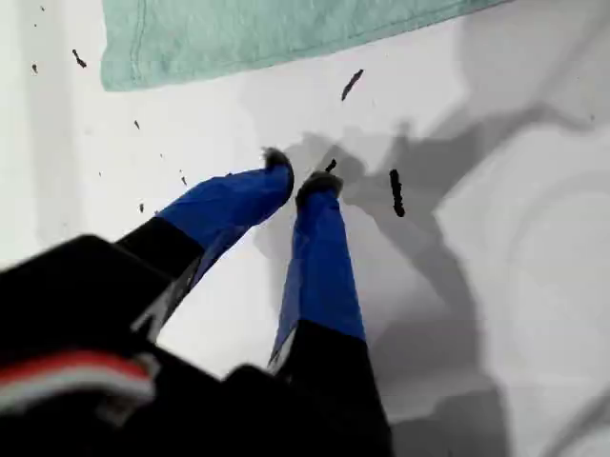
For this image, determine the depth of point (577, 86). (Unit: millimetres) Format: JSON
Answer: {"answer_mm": 136}
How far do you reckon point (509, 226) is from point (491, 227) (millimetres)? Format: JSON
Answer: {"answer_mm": 6}
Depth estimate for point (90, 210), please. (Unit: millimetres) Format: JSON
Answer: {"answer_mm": 251}
